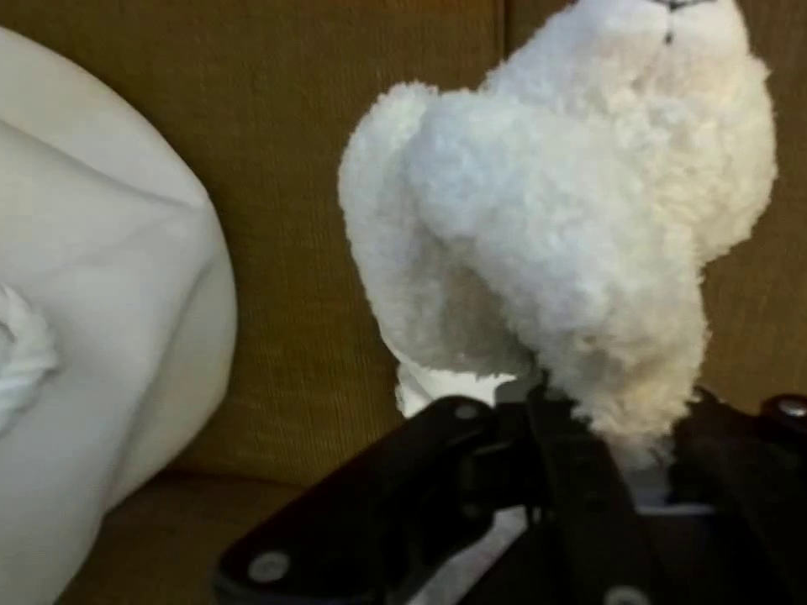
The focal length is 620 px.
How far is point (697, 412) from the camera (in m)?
0.12
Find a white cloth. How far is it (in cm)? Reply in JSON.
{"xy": [68, 208], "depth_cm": 31.6}
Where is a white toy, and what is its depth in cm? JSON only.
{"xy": [550, 190], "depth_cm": 11.2}
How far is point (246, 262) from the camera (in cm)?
42.5
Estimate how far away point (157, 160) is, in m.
0.38
